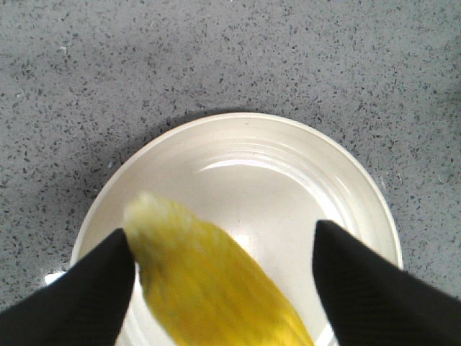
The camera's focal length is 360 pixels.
### Is the cream plate at (261,176) positioned to the left or right of the gripper in this frame?
1. left
2. right
2.

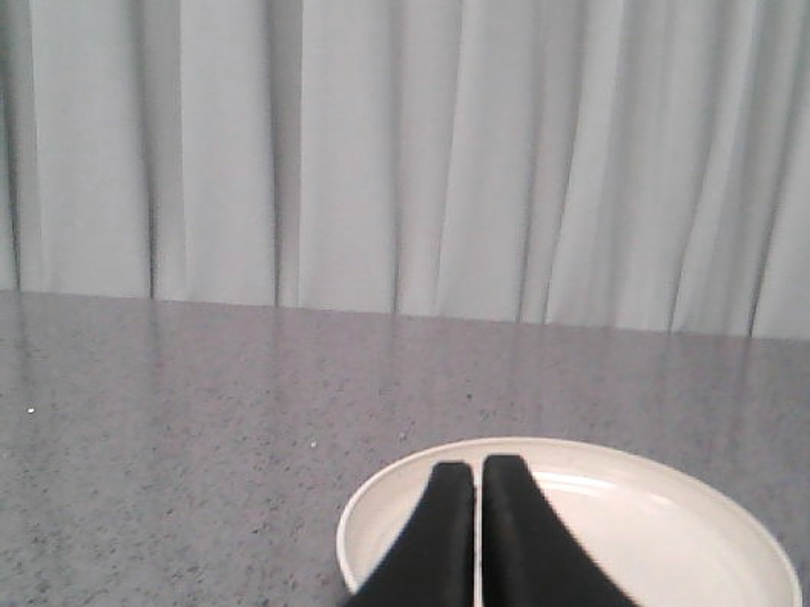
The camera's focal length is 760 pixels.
### Is the white plate at (680,547) positioned to the left or right of the gripper in this frame?
1. left
2. right
2.

